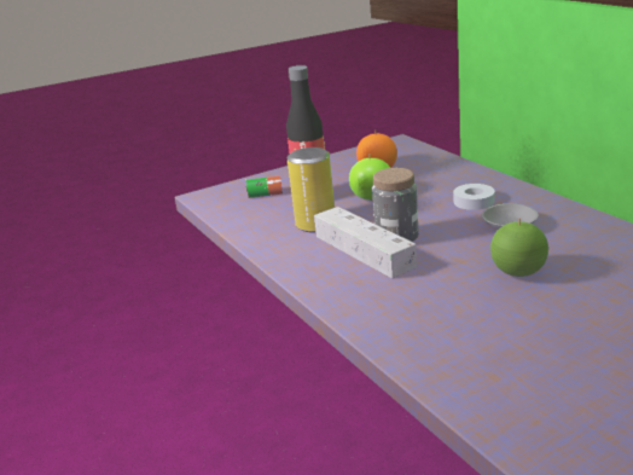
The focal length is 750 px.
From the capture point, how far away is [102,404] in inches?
75.13

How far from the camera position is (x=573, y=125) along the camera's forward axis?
4.526ft

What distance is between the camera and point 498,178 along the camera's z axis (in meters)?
1.322

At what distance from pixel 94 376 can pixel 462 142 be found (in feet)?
3.711

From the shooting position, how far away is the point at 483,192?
122.1cm

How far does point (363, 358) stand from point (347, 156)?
0.696 metres

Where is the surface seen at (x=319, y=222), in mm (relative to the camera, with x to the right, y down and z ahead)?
(5, -22, 1154)

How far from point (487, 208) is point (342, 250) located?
0.242 metres

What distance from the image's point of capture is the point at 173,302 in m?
2.337

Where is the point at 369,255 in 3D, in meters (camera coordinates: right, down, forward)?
(0.075, 0.026, 1.062)

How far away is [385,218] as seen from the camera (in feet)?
3.599

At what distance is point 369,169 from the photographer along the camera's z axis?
124.9 cm

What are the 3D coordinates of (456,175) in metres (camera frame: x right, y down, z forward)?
(0.255, -0.113, 1.353)

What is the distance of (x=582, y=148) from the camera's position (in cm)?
137.5

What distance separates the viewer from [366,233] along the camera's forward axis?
108.0cm

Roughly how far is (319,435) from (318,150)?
0.787 metres

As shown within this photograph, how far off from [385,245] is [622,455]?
450 millimetres
